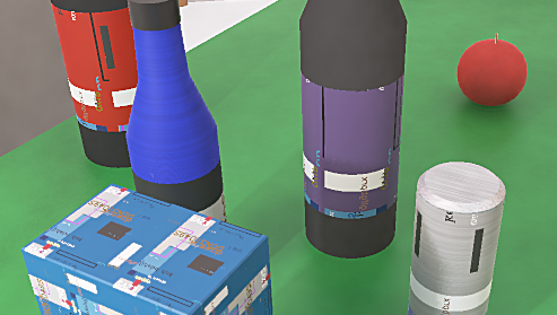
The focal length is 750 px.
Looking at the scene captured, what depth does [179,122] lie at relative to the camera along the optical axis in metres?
0.479

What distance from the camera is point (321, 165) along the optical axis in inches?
22.16

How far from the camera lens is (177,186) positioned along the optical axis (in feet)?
1.626

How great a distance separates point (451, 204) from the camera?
16.96 inches

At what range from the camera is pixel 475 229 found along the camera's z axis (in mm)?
434

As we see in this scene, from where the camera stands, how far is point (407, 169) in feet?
2.317

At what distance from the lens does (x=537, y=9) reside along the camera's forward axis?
103.9 centimetres

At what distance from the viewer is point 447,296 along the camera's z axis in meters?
0.463

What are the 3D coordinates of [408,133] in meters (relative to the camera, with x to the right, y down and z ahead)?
(0.133, -0.024, 0.763)

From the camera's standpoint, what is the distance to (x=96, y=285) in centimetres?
33.5
